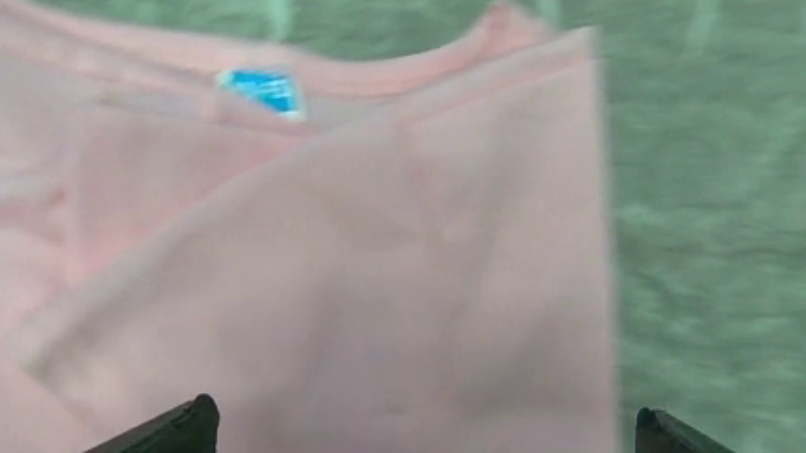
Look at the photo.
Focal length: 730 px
1. If the pink cloth near (103, 238) were dragged vertically to the bottom of the photo, would the bottom-left quarter contain it?
yes
2. Where would you grab the pink cloth near (103, 238), its left or right side, to pull it out toward the nearest side edge of the image?
left
